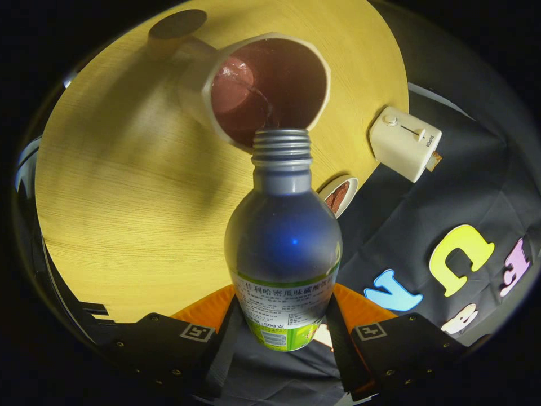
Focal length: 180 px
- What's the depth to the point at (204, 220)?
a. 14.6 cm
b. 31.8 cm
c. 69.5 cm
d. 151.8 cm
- b. 31.8 cm
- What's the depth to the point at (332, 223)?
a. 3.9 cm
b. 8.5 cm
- b. 8.5 cm
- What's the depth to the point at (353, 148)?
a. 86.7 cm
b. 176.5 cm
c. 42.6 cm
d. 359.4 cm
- c. 42.6 cm
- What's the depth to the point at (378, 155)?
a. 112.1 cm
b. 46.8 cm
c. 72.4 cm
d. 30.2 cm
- b. 46.8 cm
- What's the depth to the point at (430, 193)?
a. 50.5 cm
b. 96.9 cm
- a. 50.5 cm
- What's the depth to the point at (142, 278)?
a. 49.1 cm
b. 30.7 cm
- b. 30.7 cm
